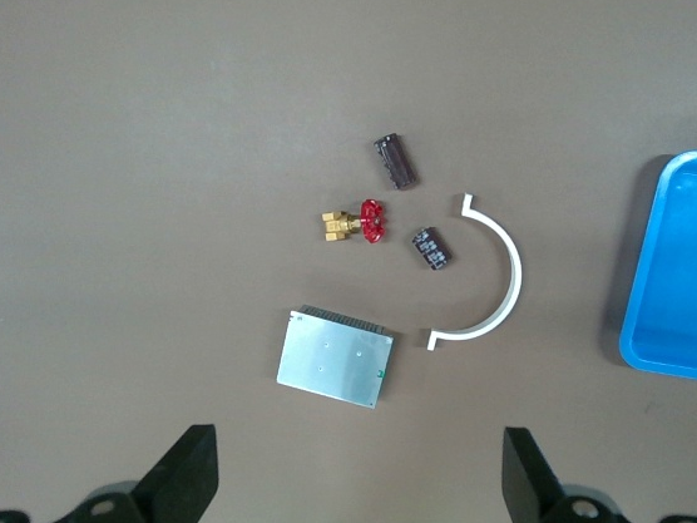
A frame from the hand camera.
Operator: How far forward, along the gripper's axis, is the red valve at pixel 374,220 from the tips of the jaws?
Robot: Something like 418 mm.
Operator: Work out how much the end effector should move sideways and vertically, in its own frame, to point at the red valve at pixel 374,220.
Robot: It's 9 mm left and 85 mm up.
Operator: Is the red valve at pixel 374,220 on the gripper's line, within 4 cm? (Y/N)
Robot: N
